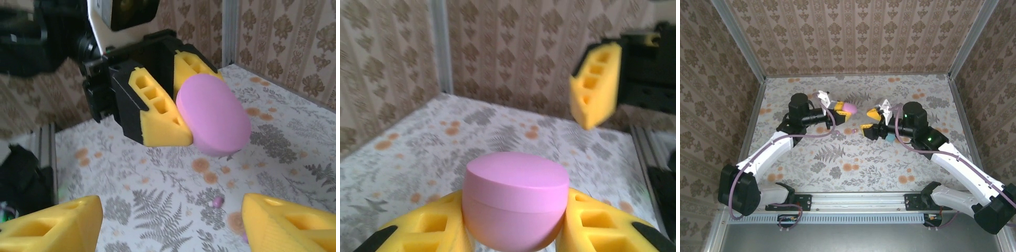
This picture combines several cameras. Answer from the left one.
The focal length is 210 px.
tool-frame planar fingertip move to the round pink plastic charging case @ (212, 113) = 0.03 meters to the right; 0.02 meters up
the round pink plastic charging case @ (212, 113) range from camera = 0.13 meters
